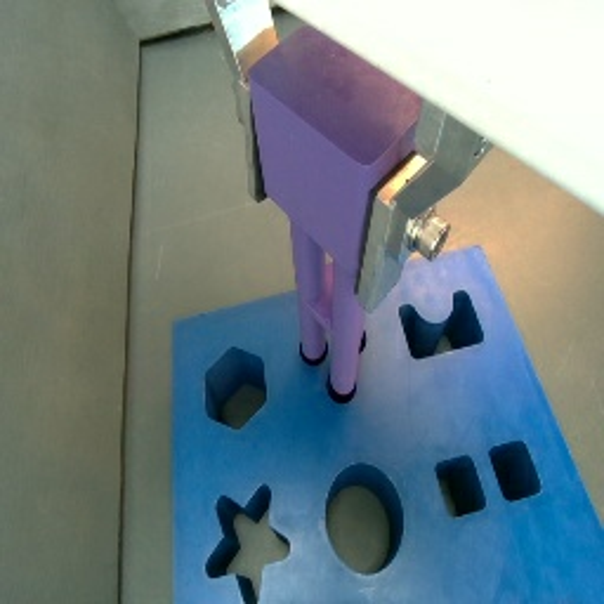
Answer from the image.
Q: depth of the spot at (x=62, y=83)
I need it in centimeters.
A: It's about 36.0 cm away.
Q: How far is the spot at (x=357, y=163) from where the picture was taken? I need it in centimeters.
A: That's 11.8 cm.
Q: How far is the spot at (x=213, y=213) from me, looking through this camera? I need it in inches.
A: Roughly 14.4 in from the viewpoint.
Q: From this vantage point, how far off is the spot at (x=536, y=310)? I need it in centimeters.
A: 30.2 cm from the camera.
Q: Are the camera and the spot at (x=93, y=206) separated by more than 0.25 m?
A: Yes.
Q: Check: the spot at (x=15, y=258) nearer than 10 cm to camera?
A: No.
